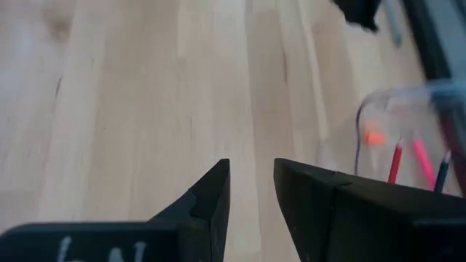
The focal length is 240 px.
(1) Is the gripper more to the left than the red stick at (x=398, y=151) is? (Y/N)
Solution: Y.
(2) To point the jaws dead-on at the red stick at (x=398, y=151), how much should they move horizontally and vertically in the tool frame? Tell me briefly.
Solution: It's 0.190 metres to the right and 0.071 metres down.
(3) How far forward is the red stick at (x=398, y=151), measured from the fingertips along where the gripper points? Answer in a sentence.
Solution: Along the tool axis, the red stick at (x=398, y=151) sits beyond the tool tip by 0.166 metres.
